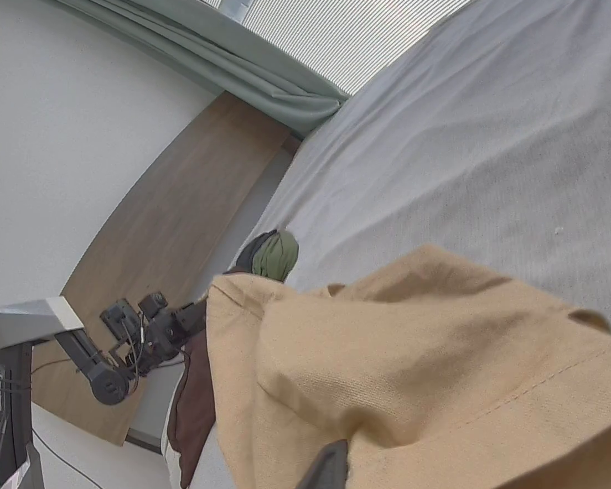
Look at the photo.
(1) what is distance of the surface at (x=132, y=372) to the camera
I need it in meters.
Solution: 0.40 m
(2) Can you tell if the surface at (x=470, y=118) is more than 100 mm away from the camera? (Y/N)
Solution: Y
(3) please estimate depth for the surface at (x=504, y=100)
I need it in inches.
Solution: 9 in
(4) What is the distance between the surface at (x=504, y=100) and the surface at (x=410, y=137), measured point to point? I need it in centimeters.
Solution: 15 cm
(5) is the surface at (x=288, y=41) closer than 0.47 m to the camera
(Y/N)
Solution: N
